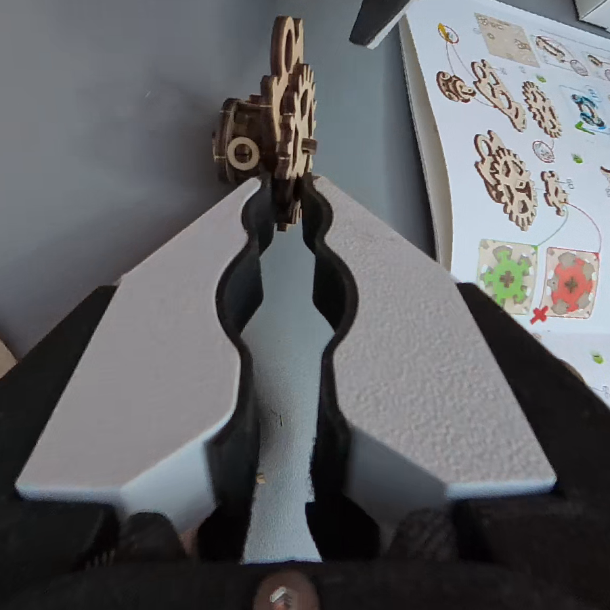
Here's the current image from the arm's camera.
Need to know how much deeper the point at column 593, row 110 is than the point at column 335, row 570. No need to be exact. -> Approx. 17cm
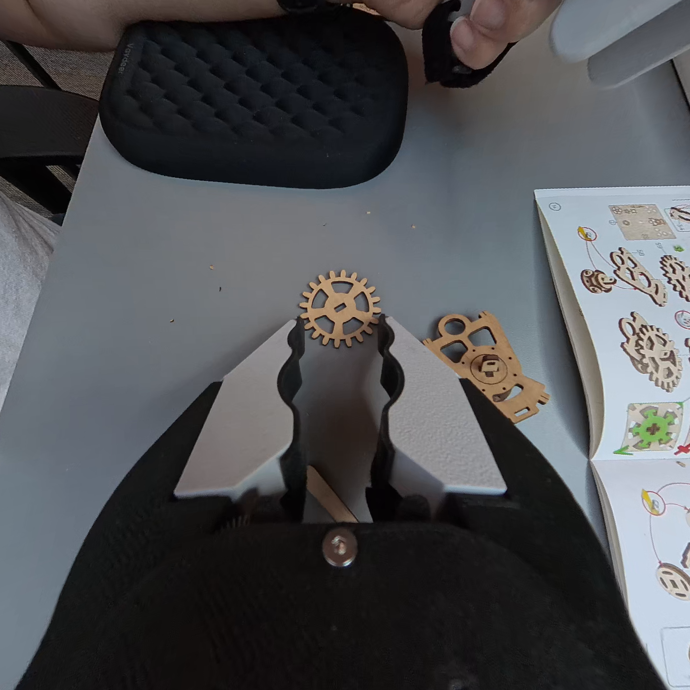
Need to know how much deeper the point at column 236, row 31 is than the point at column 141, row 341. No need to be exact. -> Approx. 3cm
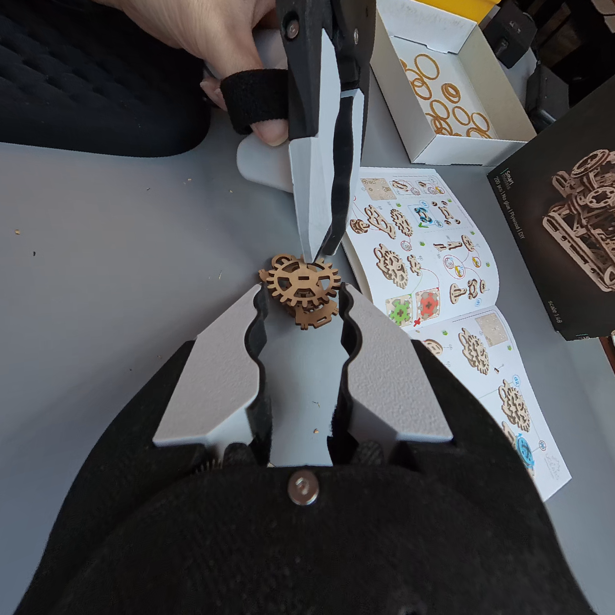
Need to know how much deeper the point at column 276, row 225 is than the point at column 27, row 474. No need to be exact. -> Approx. 8cm
